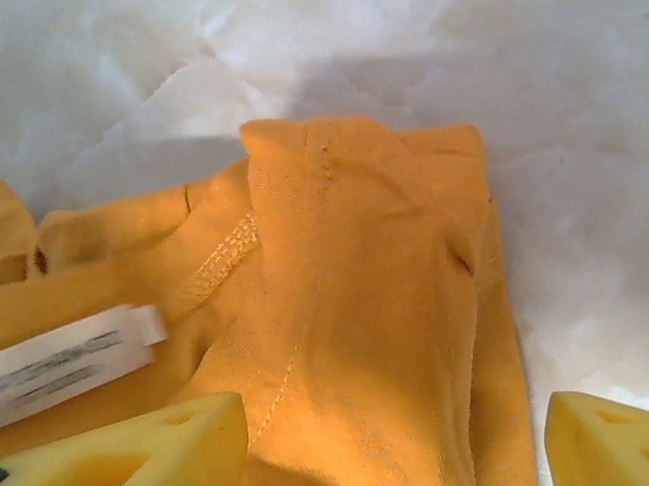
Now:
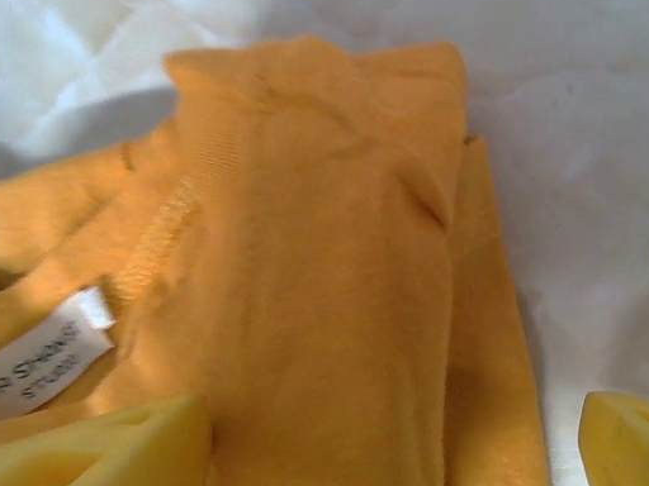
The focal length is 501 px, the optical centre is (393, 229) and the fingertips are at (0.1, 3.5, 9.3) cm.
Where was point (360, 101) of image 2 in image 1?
[411, 176]
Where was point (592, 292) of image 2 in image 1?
[573, 328]
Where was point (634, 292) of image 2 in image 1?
[607, 329]
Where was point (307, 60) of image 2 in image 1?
[363, 137]
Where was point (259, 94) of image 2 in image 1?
[323, 162]
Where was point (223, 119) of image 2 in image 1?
[290, 180]
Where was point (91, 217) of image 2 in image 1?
[150, 245]
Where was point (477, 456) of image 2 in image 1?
[479, 463]
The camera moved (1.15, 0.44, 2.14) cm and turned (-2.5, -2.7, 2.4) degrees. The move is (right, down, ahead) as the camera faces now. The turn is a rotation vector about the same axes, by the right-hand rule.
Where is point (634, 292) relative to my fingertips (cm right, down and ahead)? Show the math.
Same point in image 1: (607, 329)
Lens distortion: small
Corrected for the turn = (607, 329) rotated by (2.5, 2.7, -2.4) degrees = (637, 299)
Disparity in y = 299 - 292 = 7 px, too small to triangulate
Depth: about 9.9 cm
Right of the camera = (x - centre x) * depth / focal length = (634 - 393) * 9.9 / 501 = 4.8 cm
Down from the camera = (y - centre y) * depth / focal length = (292 - 229) * 9.9 / 501 = 1.2 cm
From the fingertips = (right, down, depth) - fingertips = (4.8, 1.2, 9.9) - (0.1, 3.5, 9.3) = (4.7, -2.3, 0.6) cm
Between the fingers? maybe
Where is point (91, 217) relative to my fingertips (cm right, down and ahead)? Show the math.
Same point in image 1: (150, 245)
Lens distortion: small
Corrected for the turn = (150, 245) rotated by (2.5, 2.7, -2.4) degrees = (179, 232)
Disparity in x = 179 - 91 = 88 px
Pixels from centre = 179 - 393 = -214 px
Depth = (focal length * move right - pixels from centre * move ahead) / disparity = (501 * 1.15 - (-214) * 2.14) / 88 = (576.15 - (-457.96)) / 88 = 1034.11 / 88 = 11.8 cm
Right of the camera = (x - centre x) * depth / focal length = (91 - 393) * 11.8 / 501 = -7.1 cm
Down from the camera = (y - centre y) * depth / focal length = (217 - 229) * 11.8 / 501 = -0.3 cm
From the fingertips = (right, down, depth) - fingertips = (-7.1, -0.3, 11.8) - (0.1, 3.5, 9.3) = (-7.2, -3.8, 2.5) cm
Between the fingers? no
